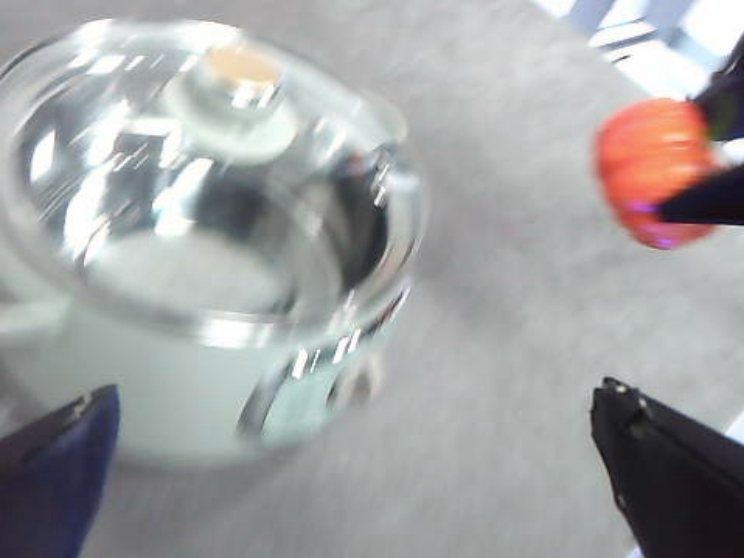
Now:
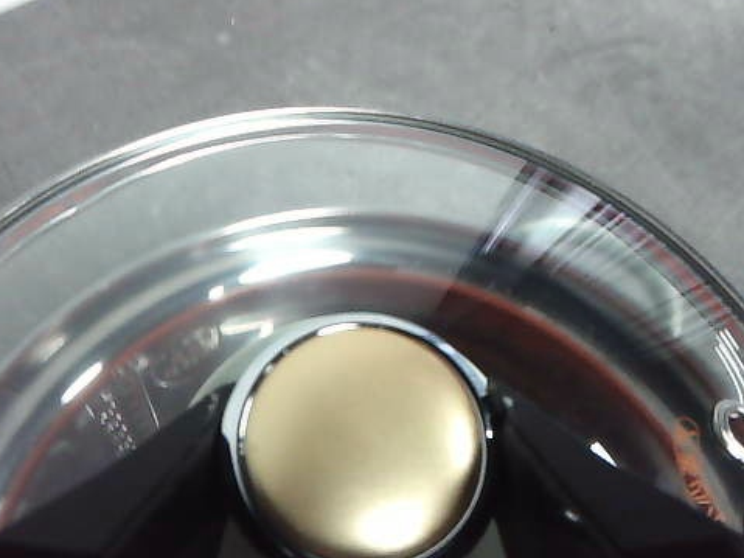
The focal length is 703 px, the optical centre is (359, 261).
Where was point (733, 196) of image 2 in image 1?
[489, 175]
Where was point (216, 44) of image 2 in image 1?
[174, 2]
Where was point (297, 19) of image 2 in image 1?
[238, 3]
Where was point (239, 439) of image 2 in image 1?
moved
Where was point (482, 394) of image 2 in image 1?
moved
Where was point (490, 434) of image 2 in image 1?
moved
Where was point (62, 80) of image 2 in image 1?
out of view
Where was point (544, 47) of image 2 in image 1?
[400, 68]
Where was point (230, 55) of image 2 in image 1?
[187, 8]
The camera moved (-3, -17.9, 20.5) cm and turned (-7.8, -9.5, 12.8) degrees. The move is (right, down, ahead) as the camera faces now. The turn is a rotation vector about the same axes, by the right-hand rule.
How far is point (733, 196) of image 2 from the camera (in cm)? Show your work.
In image 1: (489, 175)
Lens distortion: small
Without the rotation = (489, 175) rotated by (7.8, 9.5, -12.8) degrees = (584, 27)
Disparity in y = 27 − 196 = -169 px
Pixels from centre = 27 − 261 = -234 px
Depth = (focal length × move down − pixels from centre × move ahead) / disparity = (703 × (-17.9) − (-234) × 20.5) / (-169) = (-12583.7 − (-4797)) / (-169) = -7786.7 / (-169) = 46.1 cm
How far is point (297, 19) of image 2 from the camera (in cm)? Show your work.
In image 1: (238, 3)
Lens distortion: small
Without the rotation = (238, 3) rotated by (7.8, 9.5, -12.8) degrees = (285, -82)
Disparity in y = -82 − 19 = -101 px
Pixels from centre = -82 − 261 = -343 px
Depth = (focal length × move down − pixels from centre × move ahead) / disparity = (703 × (-17.9) − (-343) × 20.5) / (-101) = (-12583.7 − (-7031.5)) / (-101) = -5552.2 / (-101) = 55.0 cm
